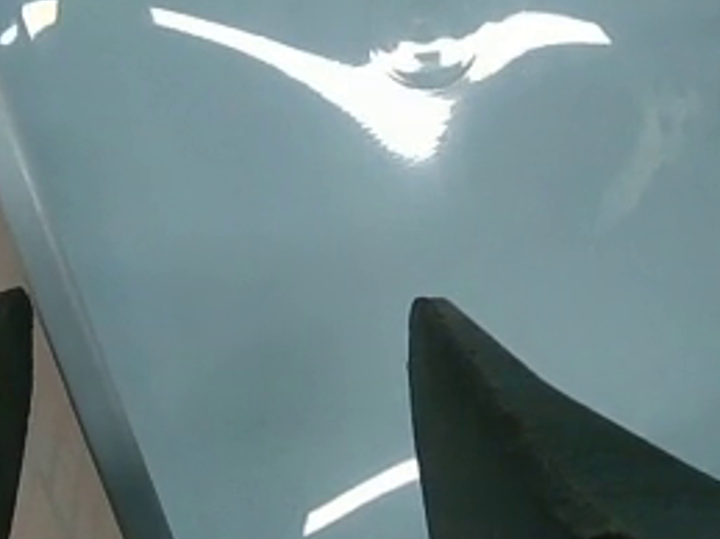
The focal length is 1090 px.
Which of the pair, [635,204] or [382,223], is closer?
[382,223]

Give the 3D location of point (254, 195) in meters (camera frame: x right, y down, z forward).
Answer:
(-0.022, -0.015, 0.221)

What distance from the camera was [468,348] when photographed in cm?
12.2

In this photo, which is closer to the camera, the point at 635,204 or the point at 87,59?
the point at 87,59

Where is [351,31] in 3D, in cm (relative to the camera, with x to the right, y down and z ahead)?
(-0.2, -5.0, 22.7)

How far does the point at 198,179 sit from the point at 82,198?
0.95 inches

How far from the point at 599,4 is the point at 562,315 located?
72 mm

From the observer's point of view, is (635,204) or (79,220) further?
(635,204)

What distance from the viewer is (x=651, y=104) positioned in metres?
0.257

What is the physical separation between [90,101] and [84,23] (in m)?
0.015

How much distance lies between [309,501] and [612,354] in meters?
0.080

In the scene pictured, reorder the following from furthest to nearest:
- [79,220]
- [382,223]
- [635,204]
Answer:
[635,204], [382,223], [79,220]

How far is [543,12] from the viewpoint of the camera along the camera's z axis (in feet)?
0.805

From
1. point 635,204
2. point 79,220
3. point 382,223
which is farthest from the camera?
point 635,204

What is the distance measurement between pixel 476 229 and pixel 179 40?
0.077m

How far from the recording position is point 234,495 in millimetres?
220

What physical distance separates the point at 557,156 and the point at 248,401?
8.9 cm

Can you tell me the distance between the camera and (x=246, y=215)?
0.723ft

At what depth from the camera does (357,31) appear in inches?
8.96

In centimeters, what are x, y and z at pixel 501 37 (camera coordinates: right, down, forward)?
(3.1, -5.2, 24.2)

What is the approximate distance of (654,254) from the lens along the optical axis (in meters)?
0.261

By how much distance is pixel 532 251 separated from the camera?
248 mm

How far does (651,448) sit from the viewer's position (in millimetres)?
96
